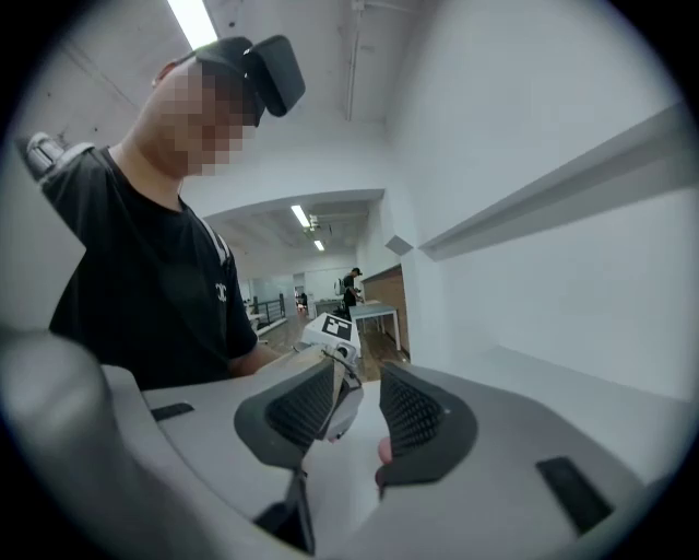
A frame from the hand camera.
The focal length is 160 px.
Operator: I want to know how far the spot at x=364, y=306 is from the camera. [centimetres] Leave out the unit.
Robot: 368
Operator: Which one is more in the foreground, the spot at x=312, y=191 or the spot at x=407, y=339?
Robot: spot at x=312, y=191
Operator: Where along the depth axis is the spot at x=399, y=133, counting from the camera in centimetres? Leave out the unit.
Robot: 133
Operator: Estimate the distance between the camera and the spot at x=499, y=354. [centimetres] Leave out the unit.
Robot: 65
